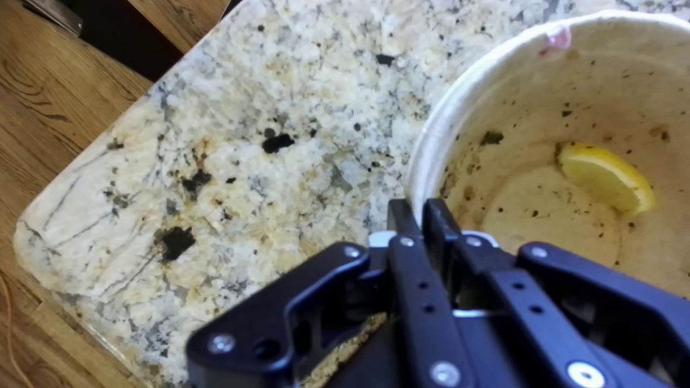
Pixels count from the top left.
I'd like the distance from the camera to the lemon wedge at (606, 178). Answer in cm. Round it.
roughly 21 centimetres
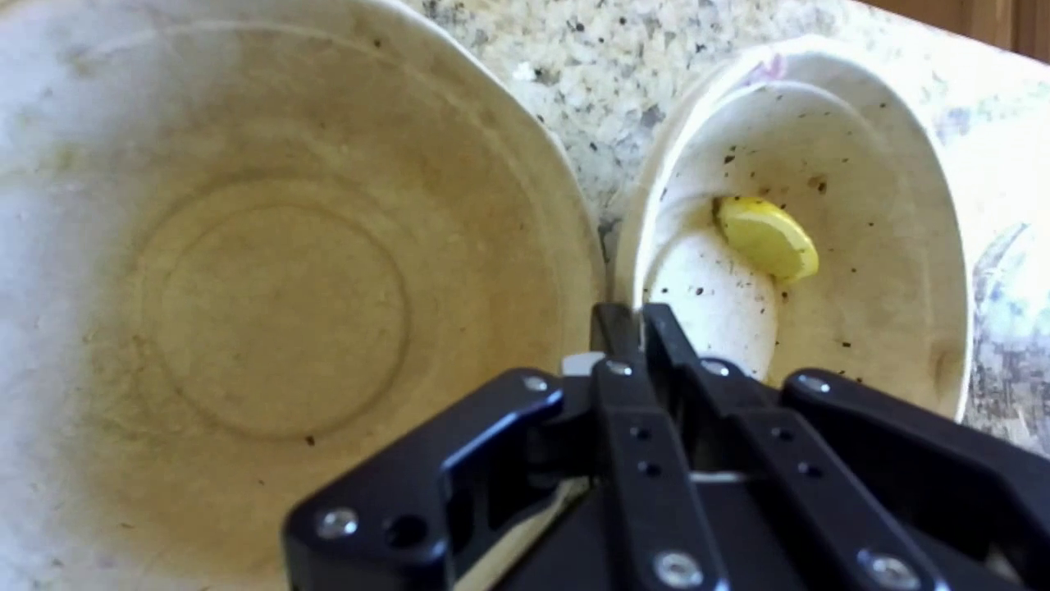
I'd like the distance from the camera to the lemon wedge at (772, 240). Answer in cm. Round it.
roughly 25 centimetres
